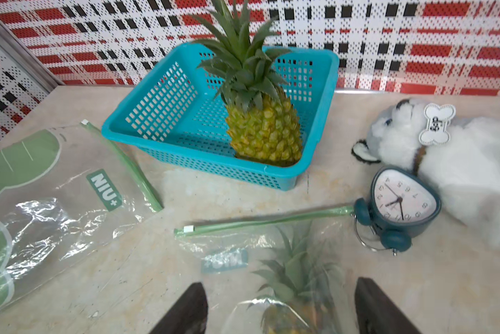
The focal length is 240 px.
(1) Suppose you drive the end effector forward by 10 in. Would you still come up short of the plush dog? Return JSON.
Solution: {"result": false}
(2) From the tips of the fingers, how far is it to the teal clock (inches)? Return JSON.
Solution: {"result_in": 10.5}
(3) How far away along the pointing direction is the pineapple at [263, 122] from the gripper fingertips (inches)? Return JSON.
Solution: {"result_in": 9.4}
